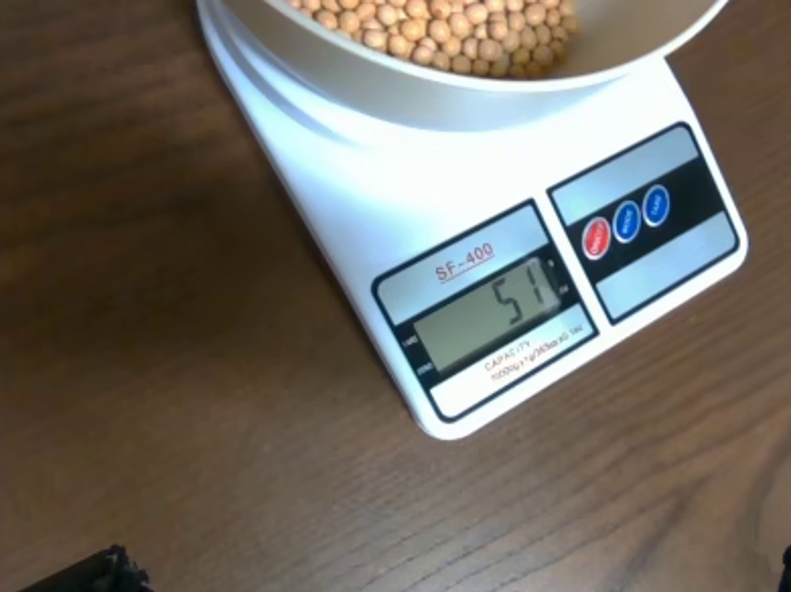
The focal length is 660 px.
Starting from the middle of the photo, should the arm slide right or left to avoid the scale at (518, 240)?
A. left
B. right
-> A.
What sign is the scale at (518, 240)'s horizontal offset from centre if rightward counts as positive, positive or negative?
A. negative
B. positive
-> B.
